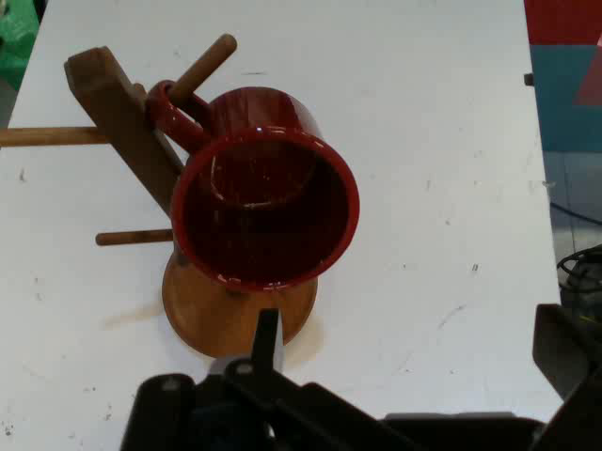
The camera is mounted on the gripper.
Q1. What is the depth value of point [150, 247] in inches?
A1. approximately 22.9 inches

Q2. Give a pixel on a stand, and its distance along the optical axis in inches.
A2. [121, 122], 11.1 inches

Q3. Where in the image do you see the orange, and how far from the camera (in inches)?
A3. not found

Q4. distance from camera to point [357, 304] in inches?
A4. approximately 20.7 inches

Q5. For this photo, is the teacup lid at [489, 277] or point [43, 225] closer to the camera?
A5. no teacup lid visible

